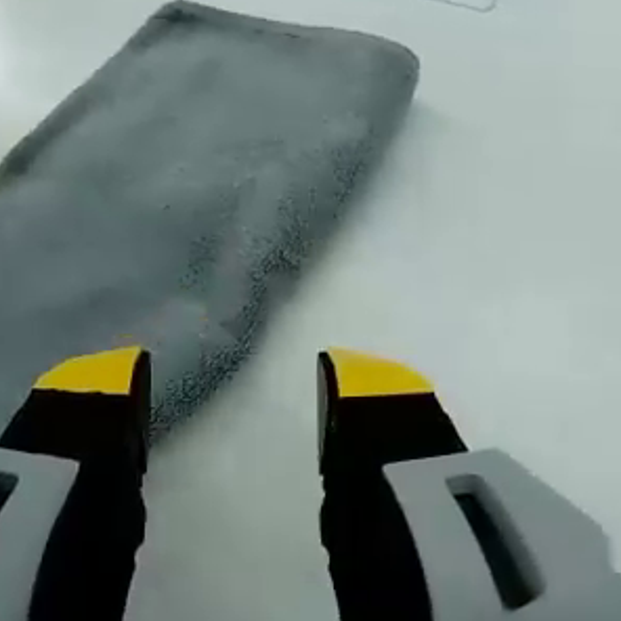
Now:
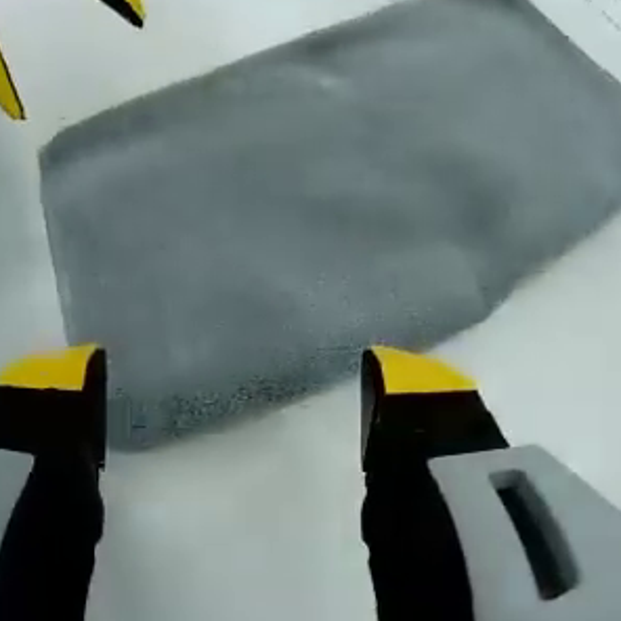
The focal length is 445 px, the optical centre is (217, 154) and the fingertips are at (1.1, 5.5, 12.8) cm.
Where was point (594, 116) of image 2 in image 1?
[325, 71]
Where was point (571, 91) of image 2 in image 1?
[293, 62]
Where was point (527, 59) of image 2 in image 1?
[237, 58]
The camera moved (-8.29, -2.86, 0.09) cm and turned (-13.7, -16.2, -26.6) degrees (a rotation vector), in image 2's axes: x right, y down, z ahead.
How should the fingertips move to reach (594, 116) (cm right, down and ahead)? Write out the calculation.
Same point in image 1: (325, 71)
Lens distortion: too large to triangulate
Depth by eye: about 19.5 cm
Right of the camera: about 22.7 cm
Down from the camera: about -2.3 cm
From the fingertips = (right, down, depth) - fingertips = (22.7, -2.3, 19.5) - (1.1, 5.5, 12.8) = (21.6, -7.8, 6.7) cm
Would the fingertips close on that exact spot? no
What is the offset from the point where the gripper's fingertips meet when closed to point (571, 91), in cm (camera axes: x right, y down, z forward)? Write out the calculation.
Same point in image 1: (293, 62)
Lens distortion: too large to triangulate
Depth by eye: about 20.8 cm
Right of the camera: about 21.9 cm
Down from the camera: about -3.9 cm
From the fingertips = (right, down, depth) - fingertips = (21.9, -3.9, 20.8) - (1.1, 5.5, 12.8) = (20.8, -9.4, 8.0) cm
Would the fingertips close on that exact spot? no
